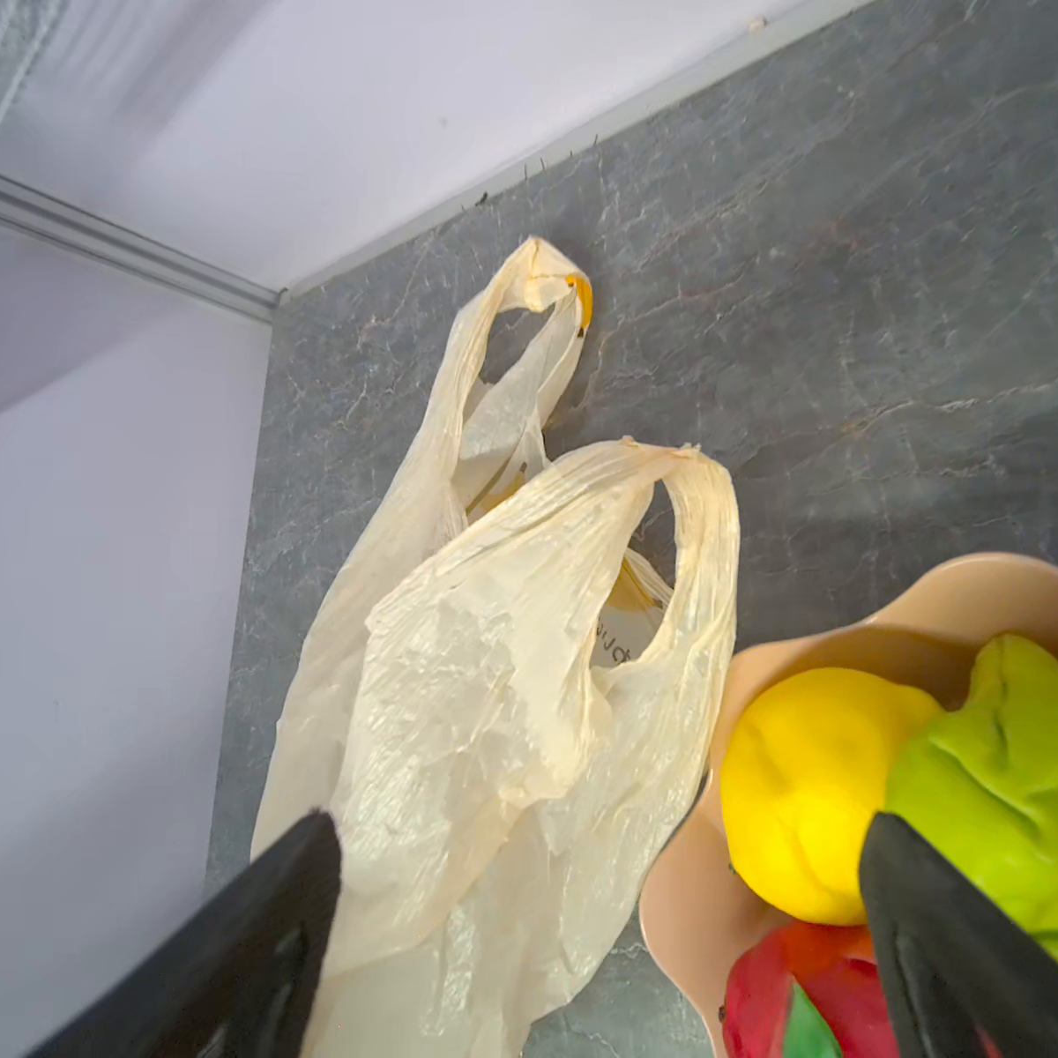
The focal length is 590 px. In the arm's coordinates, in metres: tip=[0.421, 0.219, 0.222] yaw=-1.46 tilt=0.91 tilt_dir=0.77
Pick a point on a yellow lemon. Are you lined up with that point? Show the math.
Yellow lemon: pixel (806, 787)
Where the gripper would land if lowered straight down: (823, 747)
Error right in the picture ≈ -0.005 m
Error up in the picture ≈ -0.011 m
Picture right, in the arm's axes = (cos(yaw), sin(yaw)) = (cos(-1.46), sin(-1.46)) = (0.111, -0.994)
Picture up, in the arm's axes = (-sin(yaw), cos(yaw)) = (0.994, 0.111)
Move = error right × picture right + error up × picture up = -0.005 × (0.111, -0.994) + (-0.011) × (0.994, 0.111) = (-0.011, 0.004) m
New position = tip + move = (0.421, 0.219) + (-0.011, 0.004) = (0.410, 0.223) m
Distance to move = √((-0.011)² + 0.004²) = 0.012 m
Lined up (within 0.02 m)? 0.012 < 0.02, so yes
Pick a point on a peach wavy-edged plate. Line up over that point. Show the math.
Peach wavy-edged plate: pixel (925, 605)
Where the gripper would land if lowered straight down: (823, 747)
Error right in the picture ≈ 0.028 m
Error up in the picture ≈ 0.041 m
Picture right, in the arm's axes = (cos(yaw), sin(yaw)) = (cos(-1.46), sin(-1.46)) = (0.111, -0.994)
Picture up, in the arm's axes = (-sin(yaw), cos(yaw)) = (0.994, 0.111)
Move = error right × picture right + error up × picture up = 0.028 × (0.111, -0.994) + 0.041 × (0.994, 0.111) = (0.044, -0.023) m
New position = tip + move = (0.421, 0.219) + (0.044, -0.023) = (0.465, 0.196) m
Distance to move = √(0.044² + (-0.023)²) = 0.050 m
Already lined up (within 0.02 m)? 0.050 ≥ 0.02, so no
